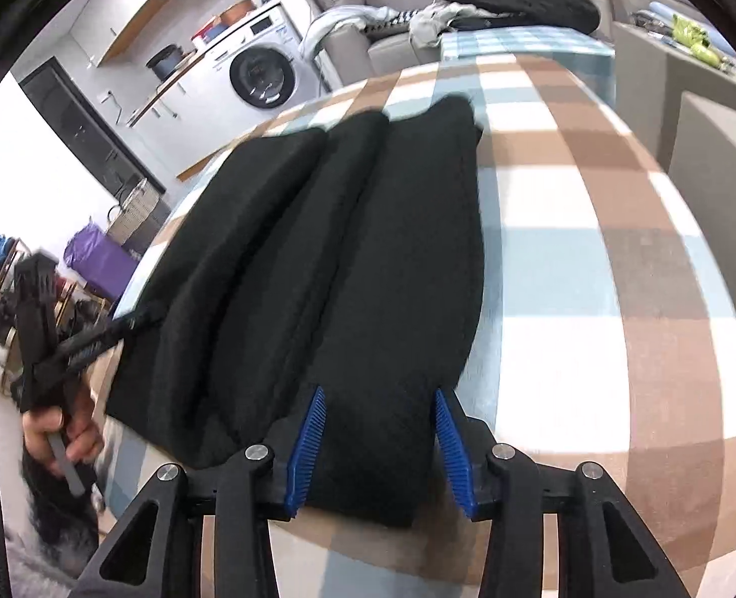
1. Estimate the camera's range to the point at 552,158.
235 millimetres.
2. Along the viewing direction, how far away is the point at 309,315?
185 millimetres.
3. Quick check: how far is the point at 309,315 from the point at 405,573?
159 millimetres.
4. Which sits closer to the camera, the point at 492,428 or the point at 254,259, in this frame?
The point at 492,428.
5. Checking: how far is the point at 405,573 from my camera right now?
109 millimetres.
